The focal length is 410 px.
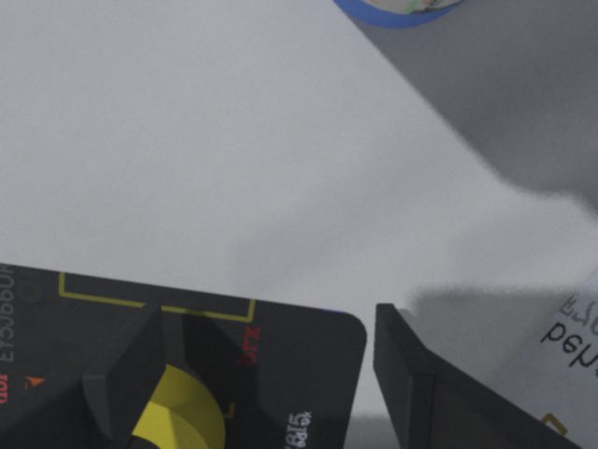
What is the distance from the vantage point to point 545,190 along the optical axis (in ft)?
0.42

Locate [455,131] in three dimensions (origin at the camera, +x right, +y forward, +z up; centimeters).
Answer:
(4.7, 12.2, 2.8)

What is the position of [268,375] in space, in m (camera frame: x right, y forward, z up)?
(-0.010, 0.139, -0.052)

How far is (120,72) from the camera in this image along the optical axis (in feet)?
0.38

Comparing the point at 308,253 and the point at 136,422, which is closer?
the point at 136,422

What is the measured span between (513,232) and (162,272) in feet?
0.37

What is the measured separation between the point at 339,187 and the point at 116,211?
69 mm

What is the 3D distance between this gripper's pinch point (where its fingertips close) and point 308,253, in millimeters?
29

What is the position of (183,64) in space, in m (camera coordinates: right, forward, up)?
(-0.033, 0.116, 0.046)

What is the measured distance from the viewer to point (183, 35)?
0.374 feet

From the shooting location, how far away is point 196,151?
0.12 metres

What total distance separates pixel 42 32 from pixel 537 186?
6.01 inches

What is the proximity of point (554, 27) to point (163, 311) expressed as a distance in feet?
0.48

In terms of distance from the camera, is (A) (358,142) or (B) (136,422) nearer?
(B) (136,422)

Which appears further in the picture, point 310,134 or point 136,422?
point 310,134

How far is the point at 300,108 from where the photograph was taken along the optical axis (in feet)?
0.39

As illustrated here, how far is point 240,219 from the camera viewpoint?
127 mm

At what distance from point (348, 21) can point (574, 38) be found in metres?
0.07

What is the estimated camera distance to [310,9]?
114 millimetres

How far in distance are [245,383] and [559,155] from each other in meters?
0.12

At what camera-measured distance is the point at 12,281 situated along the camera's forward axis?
0.422 feet

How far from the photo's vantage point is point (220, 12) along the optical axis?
113 millimetres

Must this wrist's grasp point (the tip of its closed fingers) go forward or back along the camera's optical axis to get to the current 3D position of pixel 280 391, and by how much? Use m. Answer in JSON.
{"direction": "forward", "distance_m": 0.022}

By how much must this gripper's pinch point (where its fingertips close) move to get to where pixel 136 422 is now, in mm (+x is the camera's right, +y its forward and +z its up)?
(-30, -22, -15)

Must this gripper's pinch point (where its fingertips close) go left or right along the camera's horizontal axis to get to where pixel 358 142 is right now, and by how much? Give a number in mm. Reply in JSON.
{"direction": "right", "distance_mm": 27}
